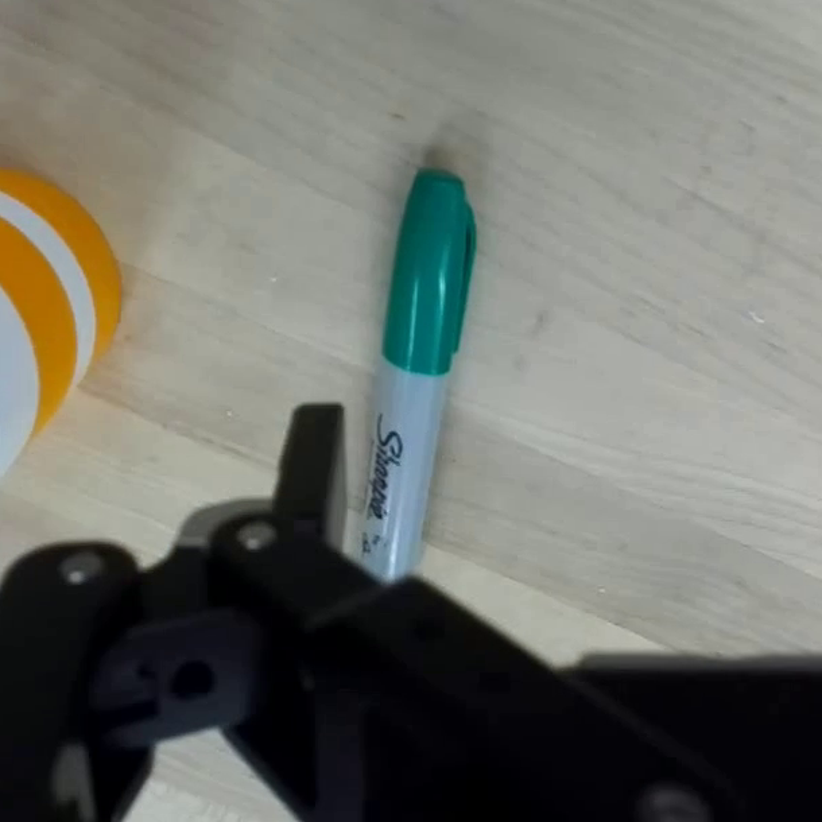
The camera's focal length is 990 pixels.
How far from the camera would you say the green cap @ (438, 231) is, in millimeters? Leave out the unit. 246
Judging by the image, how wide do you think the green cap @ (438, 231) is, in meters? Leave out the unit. 0.020
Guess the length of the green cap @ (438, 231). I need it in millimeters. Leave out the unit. 53
